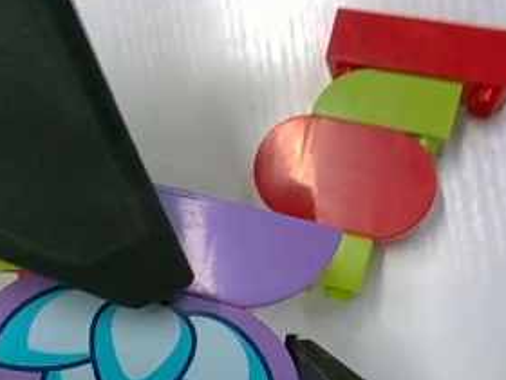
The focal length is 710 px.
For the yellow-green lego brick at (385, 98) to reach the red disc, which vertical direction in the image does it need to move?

down

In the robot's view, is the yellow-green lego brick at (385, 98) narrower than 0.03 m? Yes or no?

yes

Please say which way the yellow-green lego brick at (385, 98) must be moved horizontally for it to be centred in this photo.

left

